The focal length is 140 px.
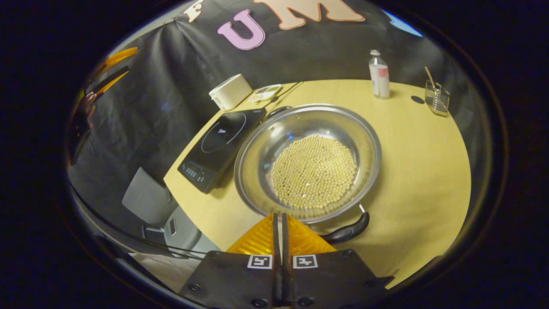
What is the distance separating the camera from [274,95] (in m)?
0.606

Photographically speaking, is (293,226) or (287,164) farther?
(287,164)

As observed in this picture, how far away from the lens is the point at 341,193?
21.9cm

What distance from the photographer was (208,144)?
407 mm

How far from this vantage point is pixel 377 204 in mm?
181

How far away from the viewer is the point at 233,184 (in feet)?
1.093

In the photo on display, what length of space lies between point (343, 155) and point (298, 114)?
142 mm

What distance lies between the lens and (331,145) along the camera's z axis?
287 millimetres

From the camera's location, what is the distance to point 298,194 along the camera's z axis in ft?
0.816

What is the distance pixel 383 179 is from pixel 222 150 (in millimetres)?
384

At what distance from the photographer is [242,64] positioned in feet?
2.026

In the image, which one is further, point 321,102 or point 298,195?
point 321,102

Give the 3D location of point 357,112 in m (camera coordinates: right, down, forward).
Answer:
(0.239, -0.139, 0.341)

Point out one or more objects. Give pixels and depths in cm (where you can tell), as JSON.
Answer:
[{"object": "glass", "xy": [436, 98]}, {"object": "small divided dish", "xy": [266, 92], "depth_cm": 63.4}, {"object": "cooktop", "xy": [222, 146], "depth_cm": 37.5}, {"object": "pot", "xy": [260, 150], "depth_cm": 30.7}, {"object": "toaster", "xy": [230, 91], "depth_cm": 63.5}, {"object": "table", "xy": [418, 141]}]

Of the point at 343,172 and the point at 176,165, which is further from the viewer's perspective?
the point at 176,165

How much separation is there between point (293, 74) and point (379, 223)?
0.731m

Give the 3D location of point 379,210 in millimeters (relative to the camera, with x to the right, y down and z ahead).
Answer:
(177, 106, 173)

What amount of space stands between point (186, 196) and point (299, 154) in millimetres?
380
